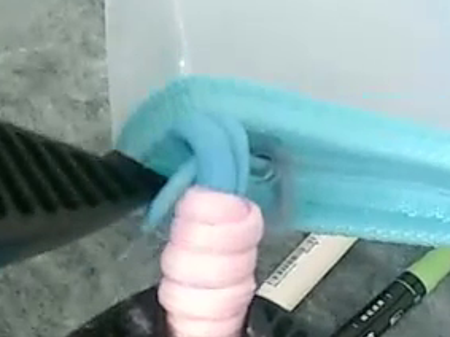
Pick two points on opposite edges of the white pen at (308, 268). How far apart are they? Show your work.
Actual span ≈ 1.2 cm
Opposite edges: (291, 253), (321, 280)
Apparent span = √((321 − 291)² + (280 − 253)²) = 40 px
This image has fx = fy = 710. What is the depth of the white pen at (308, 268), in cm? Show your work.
Depth = focal length × actual span / apparent span = 710 × 1.2 / 40 = 21.3 cm
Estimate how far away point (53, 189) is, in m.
0.100
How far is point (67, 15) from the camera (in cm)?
24.4
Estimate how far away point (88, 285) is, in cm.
21.7
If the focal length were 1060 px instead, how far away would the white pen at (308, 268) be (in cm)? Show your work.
Depth = focal length × actual span / apparent span = 1060 × 1.2 / 40 = 31.8 cm
